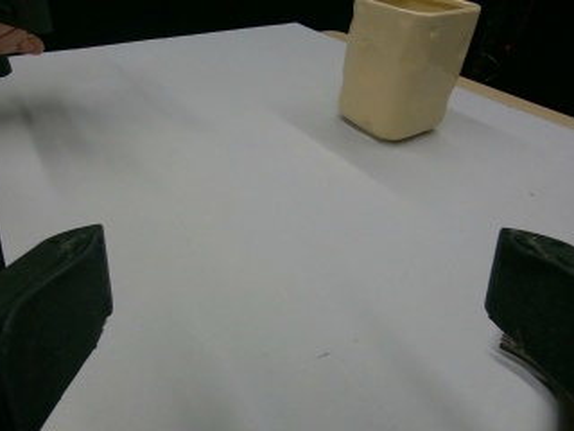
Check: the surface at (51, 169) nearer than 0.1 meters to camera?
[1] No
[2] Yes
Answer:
1
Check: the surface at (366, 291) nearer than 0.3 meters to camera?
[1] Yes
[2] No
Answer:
1
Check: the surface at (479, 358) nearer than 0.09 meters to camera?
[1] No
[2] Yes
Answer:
1
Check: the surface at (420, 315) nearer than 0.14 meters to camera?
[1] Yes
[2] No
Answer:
2
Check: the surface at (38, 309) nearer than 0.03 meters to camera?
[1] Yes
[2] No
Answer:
2
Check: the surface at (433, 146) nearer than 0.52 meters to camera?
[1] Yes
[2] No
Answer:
1
